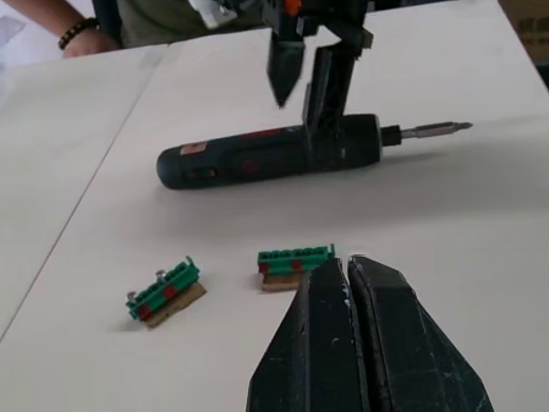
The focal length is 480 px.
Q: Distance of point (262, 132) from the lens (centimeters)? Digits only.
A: 38.0
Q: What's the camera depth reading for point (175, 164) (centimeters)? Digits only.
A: 38.9
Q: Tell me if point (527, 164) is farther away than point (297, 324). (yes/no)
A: yes
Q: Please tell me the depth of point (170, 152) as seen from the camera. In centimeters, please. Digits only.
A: 39.8
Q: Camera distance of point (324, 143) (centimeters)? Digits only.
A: 35.3
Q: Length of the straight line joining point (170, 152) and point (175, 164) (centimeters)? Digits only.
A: 1.5
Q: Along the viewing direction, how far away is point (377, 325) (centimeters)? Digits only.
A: 6.9
